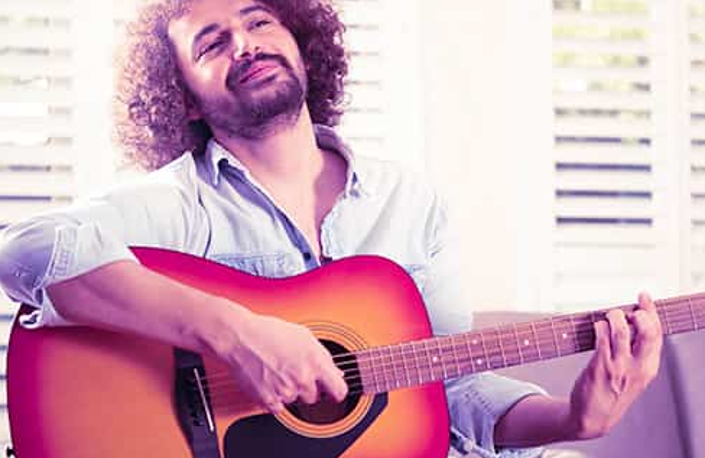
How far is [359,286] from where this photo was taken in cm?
163

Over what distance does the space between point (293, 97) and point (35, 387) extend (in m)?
0.63

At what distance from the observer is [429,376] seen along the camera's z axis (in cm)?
158

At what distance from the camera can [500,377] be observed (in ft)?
5.94

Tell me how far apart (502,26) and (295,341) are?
189 cm

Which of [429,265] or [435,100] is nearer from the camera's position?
[429,265]

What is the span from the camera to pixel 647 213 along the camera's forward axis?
317 cm

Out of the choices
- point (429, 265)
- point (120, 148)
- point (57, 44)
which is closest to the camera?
point (429, 265)

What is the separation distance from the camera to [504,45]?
3.16 meters

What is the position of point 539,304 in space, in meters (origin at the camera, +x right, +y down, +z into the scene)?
(0.50, 0.20, 3.11)

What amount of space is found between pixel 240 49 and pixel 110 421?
67 cm

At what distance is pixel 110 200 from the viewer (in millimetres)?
1687

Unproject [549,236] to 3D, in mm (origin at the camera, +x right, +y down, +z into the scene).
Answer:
(526, 19, 3109)

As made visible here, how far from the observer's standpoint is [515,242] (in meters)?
3.15

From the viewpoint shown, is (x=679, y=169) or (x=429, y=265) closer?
(x=429, y=265)

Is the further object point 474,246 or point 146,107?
point 474,246

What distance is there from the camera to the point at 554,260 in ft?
10.2

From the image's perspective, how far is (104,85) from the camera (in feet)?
9.70

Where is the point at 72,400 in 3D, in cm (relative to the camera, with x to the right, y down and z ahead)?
(-35, 22, 149)

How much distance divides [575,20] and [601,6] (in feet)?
0.34

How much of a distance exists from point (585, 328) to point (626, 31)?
1782mm

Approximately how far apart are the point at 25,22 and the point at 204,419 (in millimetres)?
1778

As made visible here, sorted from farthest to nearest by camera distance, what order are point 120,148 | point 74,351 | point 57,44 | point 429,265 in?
1. point 57,44
2. point 120,148
3. point 429,265
4. point 74,351
